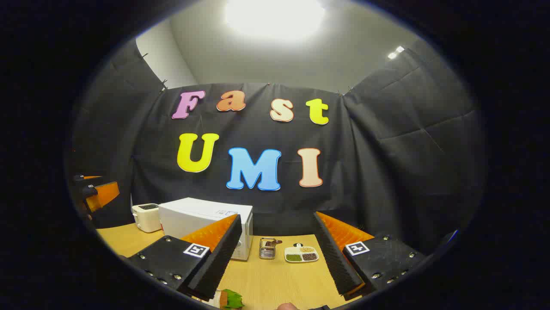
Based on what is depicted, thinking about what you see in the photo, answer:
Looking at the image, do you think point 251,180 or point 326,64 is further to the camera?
point 326,64

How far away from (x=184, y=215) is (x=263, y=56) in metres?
2.462

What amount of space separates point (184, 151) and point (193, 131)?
7.21 inches

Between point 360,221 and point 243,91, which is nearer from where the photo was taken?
point 360,221

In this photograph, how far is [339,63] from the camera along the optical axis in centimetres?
146.7

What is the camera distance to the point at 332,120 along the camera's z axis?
3.312 ft

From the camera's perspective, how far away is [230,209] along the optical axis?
602mm

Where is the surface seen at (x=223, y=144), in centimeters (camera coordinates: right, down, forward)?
(-35.7, -10.0, 88.1)

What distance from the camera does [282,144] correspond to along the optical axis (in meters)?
0.932

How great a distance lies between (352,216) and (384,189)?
1.060ft

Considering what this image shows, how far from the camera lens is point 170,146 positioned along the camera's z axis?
0.821 metres

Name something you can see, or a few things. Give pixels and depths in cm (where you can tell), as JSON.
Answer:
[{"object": "microwave", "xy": [202, 219], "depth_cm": 41.8}, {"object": "white divided dish", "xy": [301, 253], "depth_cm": 48.7}, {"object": "cream toaster", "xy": [146, 217]}, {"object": "small wire basket", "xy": [267, 249]}]

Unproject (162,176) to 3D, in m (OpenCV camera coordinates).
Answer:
(-0.846, 0.159, 0.761)

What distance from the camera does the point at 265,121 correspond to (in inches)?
37.96

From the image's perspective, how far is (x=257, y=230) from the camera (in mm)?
769

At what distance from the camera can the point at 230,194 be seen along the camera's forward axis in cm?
81.3

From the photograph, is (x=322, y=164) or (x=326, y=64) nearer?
(x=322, y=164)

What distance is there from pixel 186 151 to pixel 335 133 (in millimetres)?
1120
